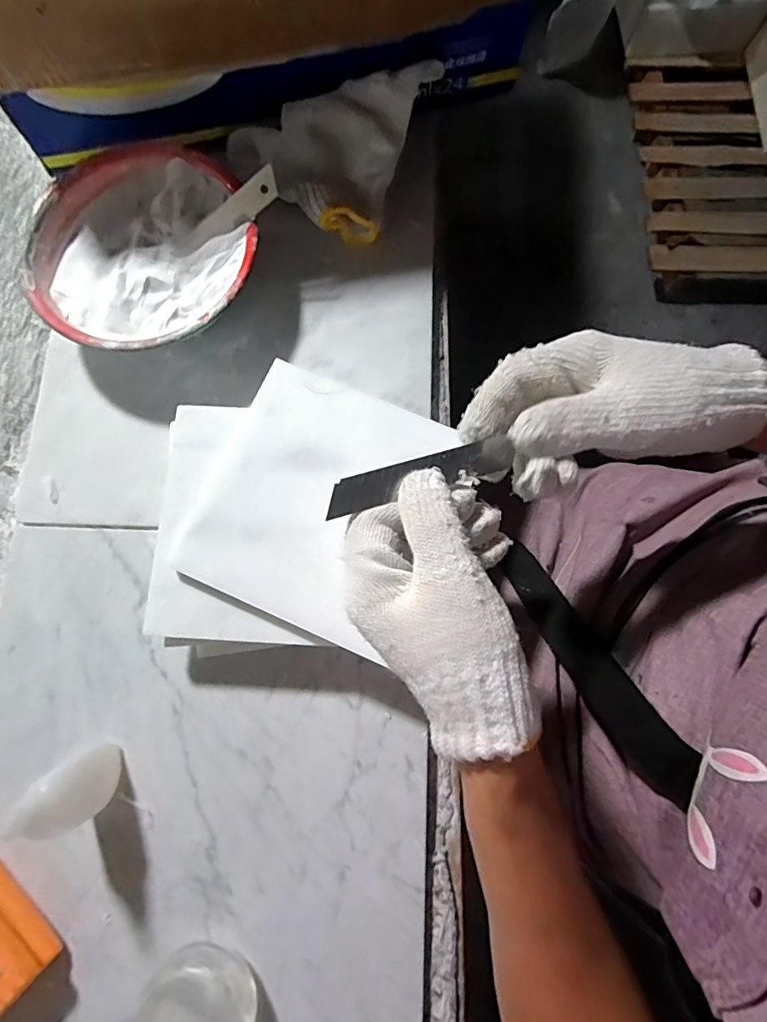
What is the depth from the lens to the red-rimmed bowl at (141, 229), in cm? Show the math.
Edge pixels: (26, 248), (256, 248)
Physical size across the view ≈ 17.7 cm
Size in pixels = 256 - 26 = 230 px
Focal length ≈ 480 px
Distance from the camera = focal length · physical size / size in pixels = 480 · 17.7 / 230 = 36.9 cm
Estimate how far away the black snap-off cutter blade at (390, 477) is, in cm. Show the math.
Edge pixels: (329, 502), (514, 450)
Physical size across the view ≈ 9.5 cm
Size in pixels = √((514 - 329)² + (502 - 450)²) = 192 px
Distance from the camera = focal length · physical size / size in pixels = 480 · 9.5 / 192 = 23.8 cm
